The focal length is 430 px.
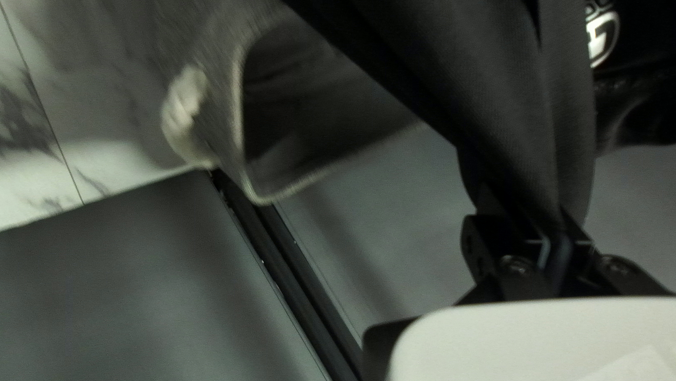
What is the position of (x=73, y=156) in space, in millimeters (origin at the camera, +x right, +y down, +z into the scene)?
(-216, -28, 352)

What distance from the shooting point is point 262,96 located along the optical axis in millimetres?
405

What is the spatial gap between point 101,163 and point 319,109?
0.653 ft

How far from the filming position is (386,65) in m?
0.126

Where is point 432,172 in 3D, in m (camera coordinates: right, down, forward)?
(0.123, -0.024, 0.571)

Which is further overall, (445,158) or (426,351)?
(445,158)

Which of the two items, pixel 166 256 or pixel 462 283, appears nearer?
pixel 166 256

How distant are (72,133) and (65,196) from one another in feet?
0.260

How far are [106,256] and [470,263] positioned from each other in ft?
1.241

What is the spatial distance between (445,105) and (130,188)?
40.2cm

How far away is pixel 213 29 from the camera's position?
0.216 metres

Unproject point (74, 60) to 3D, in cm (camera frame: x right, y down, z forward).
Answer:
(-17.4, -8.5, 28.7)

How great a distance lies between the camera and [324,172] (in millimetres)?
369

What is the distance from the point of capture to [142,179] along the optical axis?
423 mm

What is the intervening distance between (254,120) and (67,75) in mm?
147

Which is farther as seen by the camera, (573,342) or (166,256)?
(166,256)

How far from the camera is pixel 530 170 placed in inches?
5.05

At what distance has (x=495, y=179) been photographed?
0.463 ft

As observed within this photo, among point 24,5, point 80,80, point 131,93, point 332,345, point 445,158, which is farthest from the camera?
point 445,158

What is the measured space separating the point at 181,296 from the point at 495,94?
367mm

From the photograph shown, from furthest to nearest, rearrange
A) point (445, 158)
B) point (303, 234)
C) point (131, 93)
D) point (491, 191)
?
point (445, 158)
point (303, 234)
point (131, 93)
point (491, 191)

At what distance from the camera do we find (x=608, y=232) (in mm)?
551

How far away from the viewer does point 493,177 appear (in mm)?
141
